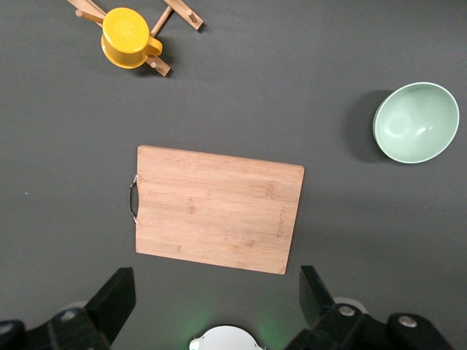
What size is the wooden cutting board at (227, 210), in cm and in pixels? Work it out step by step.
True size: about 32.3 cm
Edges: (139, 199), (294, 220)
Apparent size = sqrt((294 - 139)^2 + (220 - 199)^2) = 156 px
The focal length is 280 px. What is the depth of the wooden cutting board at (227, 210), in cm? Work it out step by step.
Distance from the camera = focal length * true size / apparent size = 280 * 32.3 / 156 = 58.0 cm
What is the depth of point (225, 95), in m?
0.54
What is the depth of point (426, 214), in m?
0.56
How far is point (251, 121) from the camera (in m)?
0.54
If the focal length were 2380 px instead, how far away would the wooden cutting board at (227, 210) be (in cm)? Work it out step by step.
Distance from the camera = focal length * true size / apparent size = 2380 * 32.3 / 156 = 492.8 cm
